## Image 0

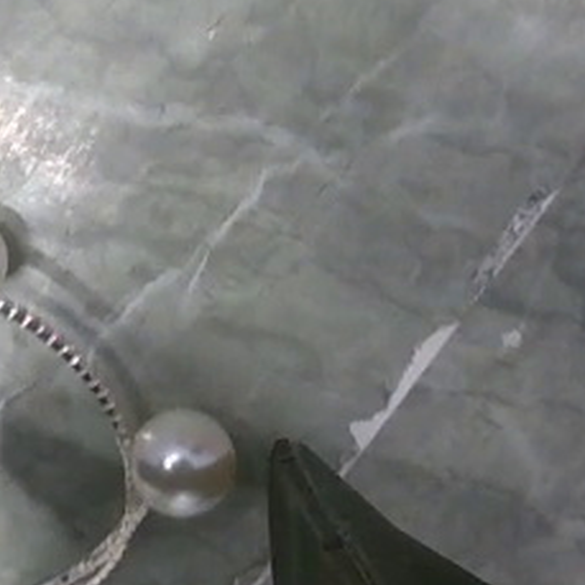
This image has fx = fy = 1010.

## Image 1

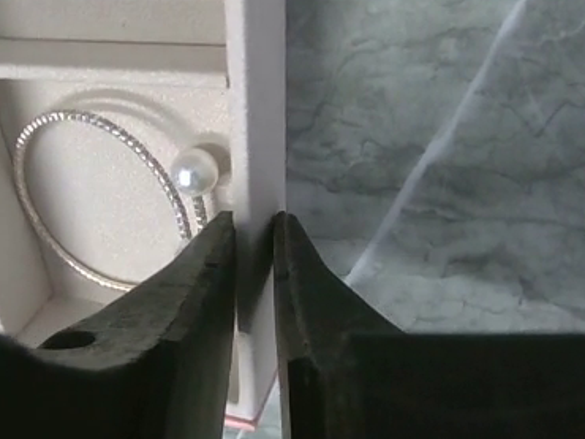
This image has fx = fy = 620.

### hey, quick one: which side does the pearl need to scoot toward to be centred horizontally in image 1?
Right.

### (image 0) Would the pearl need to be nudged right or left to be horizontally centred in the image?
Right.

